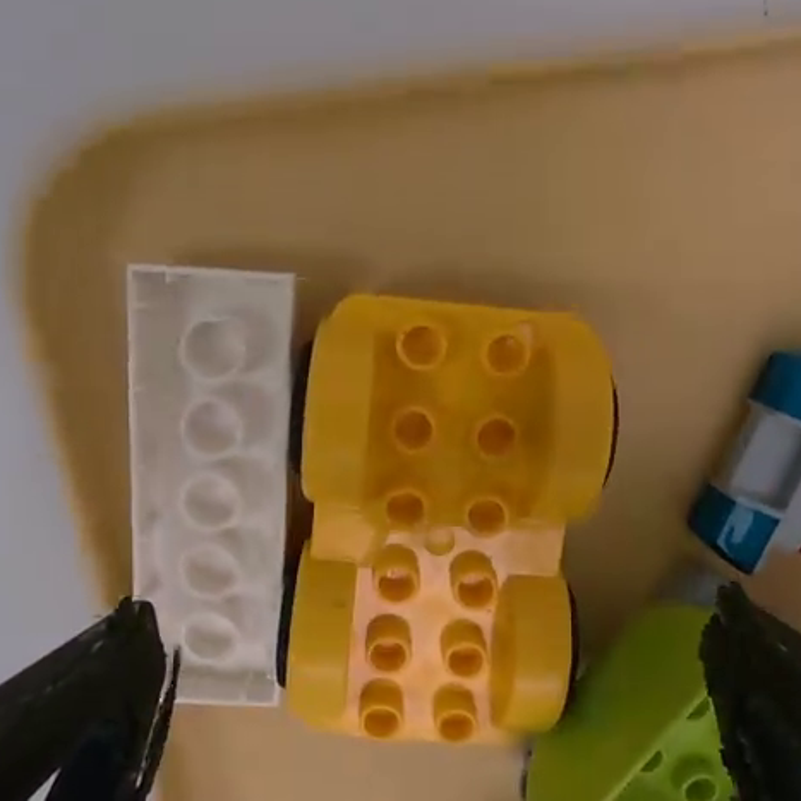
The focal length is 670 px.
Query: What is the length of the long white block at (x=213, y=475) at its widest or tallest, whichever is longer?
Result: 9.5 cm
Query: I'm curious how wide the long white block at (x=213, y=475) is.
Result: 3.3 cm
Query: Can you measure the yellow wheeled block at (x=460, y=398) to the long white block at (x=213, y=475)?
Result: 5.4 cm
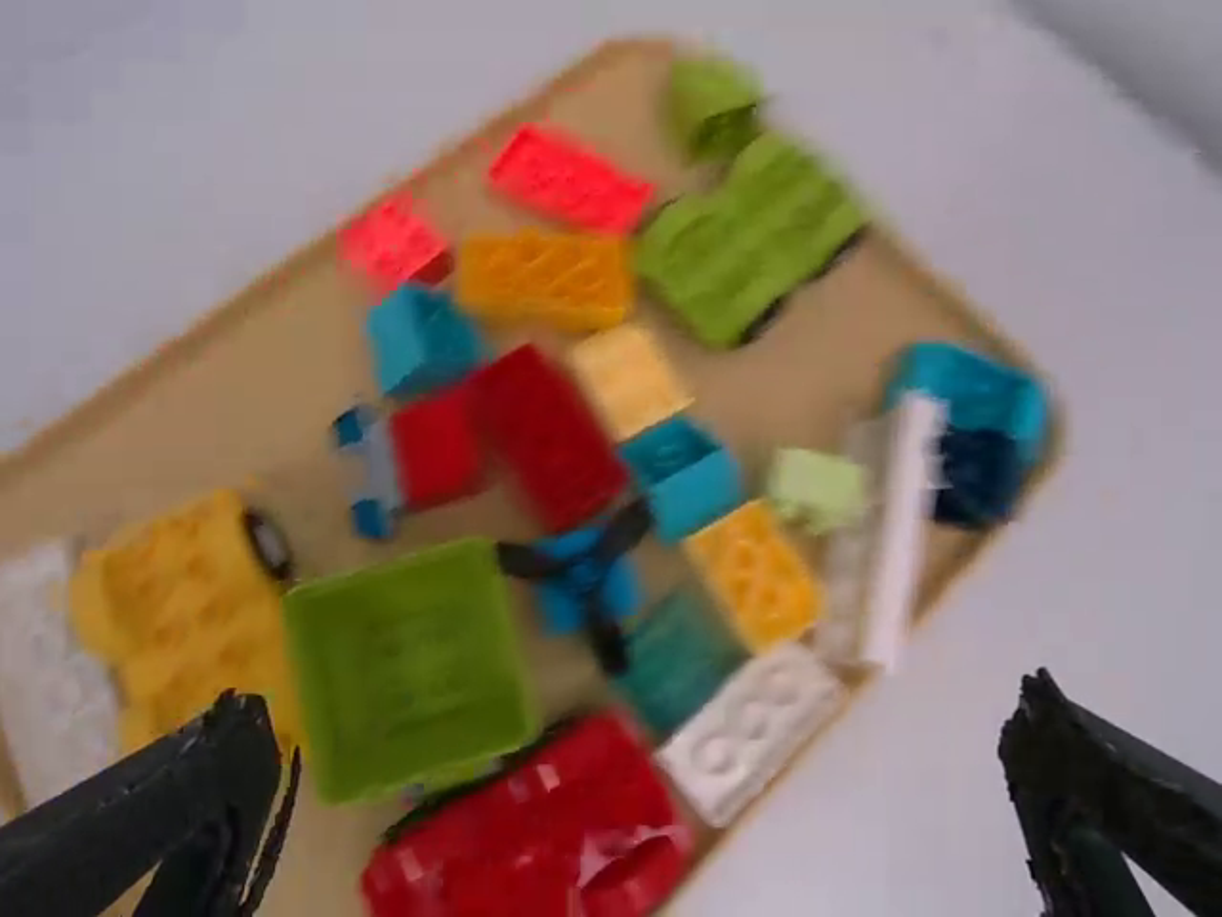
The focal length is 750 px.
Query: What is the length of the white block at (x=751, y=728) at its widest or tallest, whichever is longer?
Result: 6.6 cm
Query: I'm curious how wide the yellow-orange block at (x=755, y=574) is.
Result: 3.7 cm
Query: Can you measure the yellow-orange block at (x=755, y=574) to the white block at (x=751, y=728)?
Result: 5.3 cm
